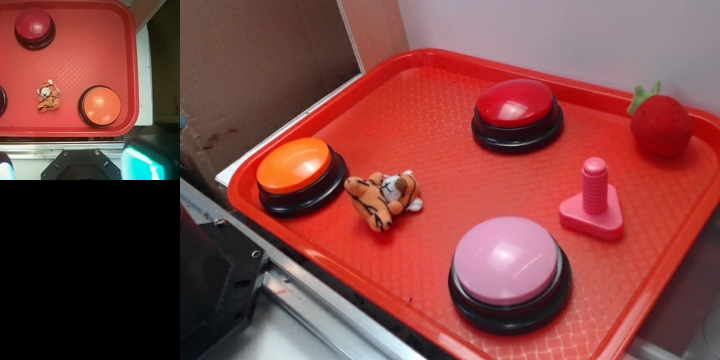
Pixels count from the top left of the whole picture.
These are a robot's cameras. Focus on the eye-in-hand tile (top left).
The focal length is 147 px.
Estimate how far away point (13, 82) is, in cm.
30.9
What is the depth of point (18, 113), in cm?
30.5
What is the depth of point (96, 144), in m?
0.292
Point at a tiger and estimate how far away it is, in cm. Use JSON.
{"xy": [49, 96], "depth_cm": 28.3}
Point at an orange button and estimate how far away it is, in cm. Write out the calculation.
Pixel: (101, 105)
Edges: (83, 105), (120, 105)
Size in pixels = 120 − 83 = 37 px
Real size ≈ 7.1 cm
Depth = focal length × real size / size in pixels = 147 × 7.1 / 37 = 28.2 cm
